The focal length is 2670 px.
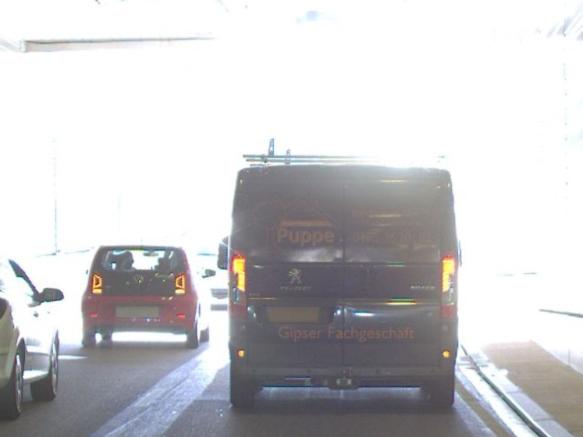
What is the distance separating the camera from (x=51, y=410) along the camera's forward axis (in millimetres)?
22910

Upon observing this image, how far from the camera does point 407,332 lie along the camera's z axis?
22.6 metres

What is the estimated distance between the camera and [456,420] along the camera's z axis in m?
22.0

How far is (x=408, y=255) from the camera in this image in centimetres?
2261

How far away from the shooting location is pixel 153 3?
40245mm

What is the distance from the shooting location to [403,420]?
862 inches

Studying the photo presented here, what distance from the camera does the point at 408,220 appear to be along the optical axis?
2263cm

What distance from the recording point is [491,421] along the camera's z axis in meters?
21.9
